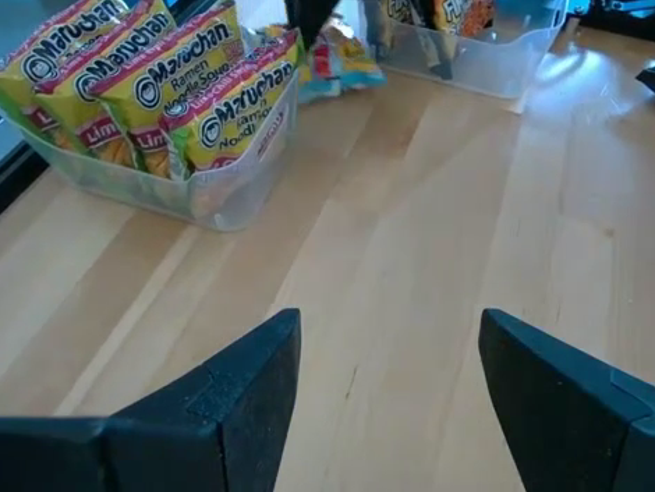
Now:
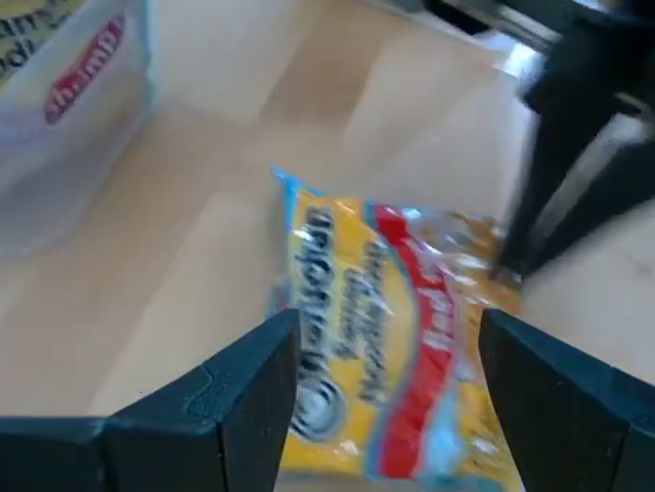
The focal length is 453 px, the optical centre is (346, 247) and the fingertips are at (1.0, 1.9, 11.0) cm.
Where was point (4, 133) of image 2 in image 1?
[240, 166]
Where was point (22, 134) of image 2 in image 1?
[248, 167]
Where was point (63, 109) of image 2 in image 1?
[260, 154]
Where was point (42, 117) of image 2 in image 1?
[253, 158]
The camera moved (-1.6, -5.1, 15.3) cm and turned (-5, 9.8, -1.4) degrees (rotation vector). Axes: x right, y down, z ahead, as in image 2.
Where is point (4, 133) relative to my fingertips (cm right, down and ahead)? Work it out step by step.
In image 1: (240, 166)
Lens distortion: small
Corrected for the turn = (240, 166) rotated by (5, -9.8, 1.4) degrees = (153, 115)
Parallax in x = 153 - 4 = 149 px
Pixels from centre = 153 - 346 = -193 px
Depth = (focal length · move right - pixels from centre · move ahead) / parallax = (453 · (-1.6) - (-193) · 15.3) / 149 = (-724.8 - (-2952.9)) / 149 = 2228.1 / 149 = 15.0 cm
Right of the camera ≈ -11.5 cm
Down from the camera ≈ -3.8 cm
From the fingertips = (right, down, depth) - fingertips = (-11.5, -3.8, 15.0) - (1.0, 1.9, 11.0) = (-12.5, -5.7, 4.0) cm
Would closing now pinch that exact spot? no
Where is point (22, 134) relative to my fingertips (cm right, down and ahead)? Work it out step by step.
In image 1: (248, 167)
Lens distortion: small
Corrected for the turn = (248, 167) rotated by (5, -9.8, 1.4) degrees = (163, 116)
Parallax in x = 163 - 22 = 141 px
Pixels from centre = 163 - 346 = -183 px
Depth = (focal length · move right - pixels from centre · move ahead) / parallax = (453 · (-1.6) - (-183) · 15.3) / 141 = (-724.8 - (-2799.9)) / 141 = 2075.1 / 141 = 14.7 cm
Right of the camera = (x - centre x) · depth / focal length = (22 - 346) · 14.7 / 453 = -10.5 cm
Down from the camera = (y - centre y) · depth / focal length = (134 - 247) · 14.7 / 453 = -3.7 cm
From the fingertips = (right, down, depth) - fingertips = (-10.5, -3.7, 14.7) - (1.0, 1.9, 11.0) = (-11.5, -5.6, 3.7) cm
Would closing now pinch that exact spot? no
